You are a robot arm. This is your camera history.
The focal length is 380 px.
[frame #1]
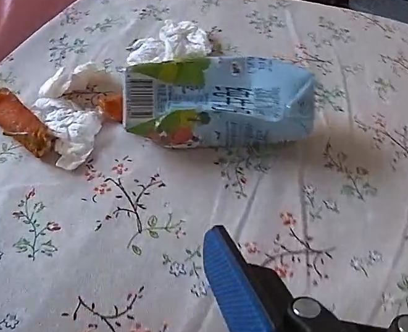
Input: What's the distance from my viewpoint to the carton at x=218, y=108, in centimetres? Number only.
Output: 23.7
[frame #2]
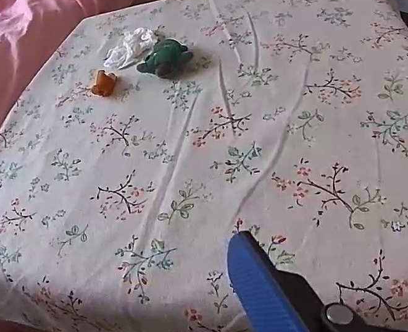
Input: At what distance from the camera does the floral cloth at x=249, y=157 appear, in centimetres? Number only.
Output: 30.3
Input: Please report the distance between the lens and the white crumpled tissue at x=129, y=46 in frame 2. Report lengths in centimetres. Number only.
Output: 47.6
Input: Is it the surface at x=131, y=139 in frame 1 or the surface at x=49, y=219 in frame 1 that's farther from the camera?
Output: surface at x=131, y=139 in frame 1
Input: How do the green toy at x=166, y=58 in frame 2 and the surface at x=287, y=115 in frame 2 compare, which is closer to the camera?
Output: surface at x=287, y=115 in frame 2
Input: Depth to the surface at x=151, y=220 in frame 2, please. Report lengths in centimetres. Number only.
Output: 28.2
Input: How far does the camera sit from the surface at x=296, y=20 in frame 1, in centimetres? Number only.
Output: 39.2
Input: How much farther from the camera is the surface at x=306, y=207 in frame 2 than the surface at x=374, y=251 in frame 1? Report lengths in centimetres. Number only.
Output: 3.9
